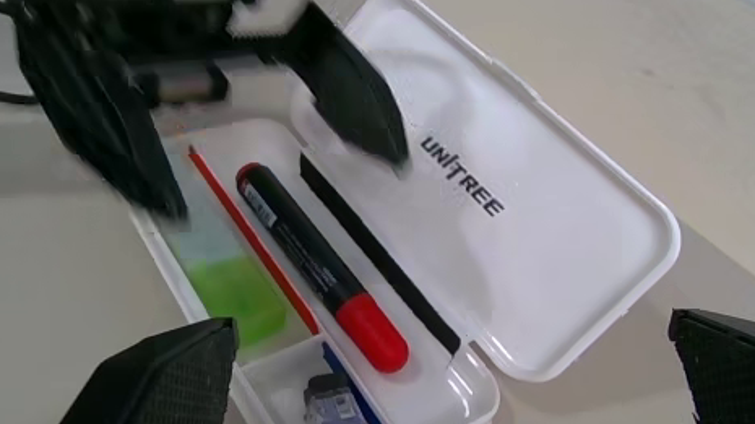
The camera depth at the red marker located at 340,291 is 26 cm.
The true width of the red marker located at 340,291 is 2 cm.
